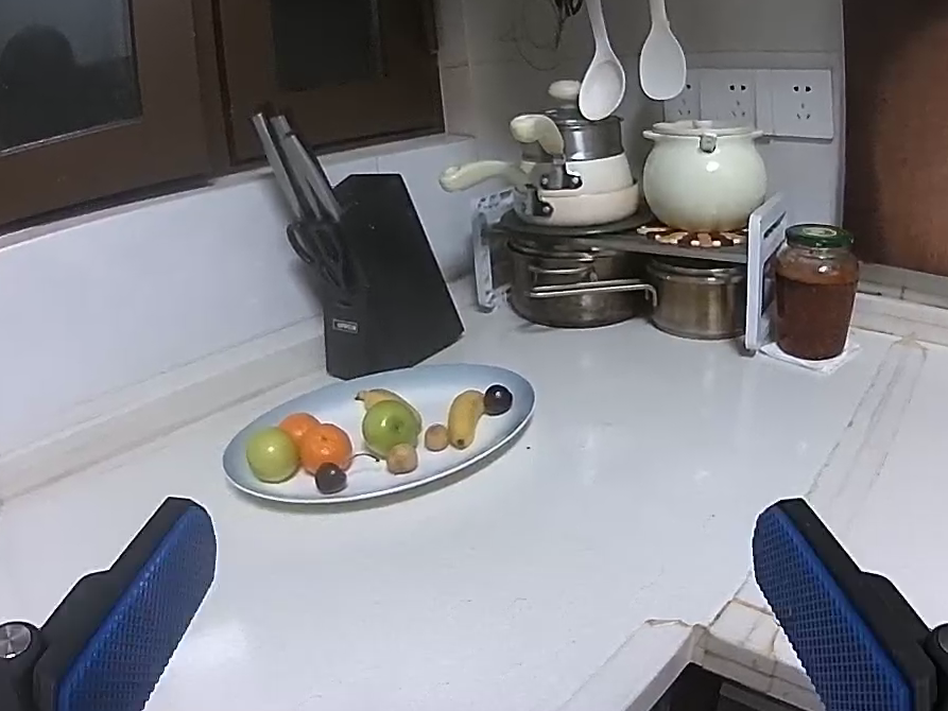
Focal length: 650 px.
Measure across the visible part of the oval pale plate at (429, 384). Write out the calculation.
Real size ≈ 30.4 cm
Opposite edges: (223, 468), (533, 403)
Size in pixels = √((533 - 223)² + (468 - 403)²) = 317 px
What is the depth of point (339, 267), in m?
0.702
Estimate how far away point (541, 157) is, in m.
0.826
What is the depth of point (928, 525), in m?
0.401
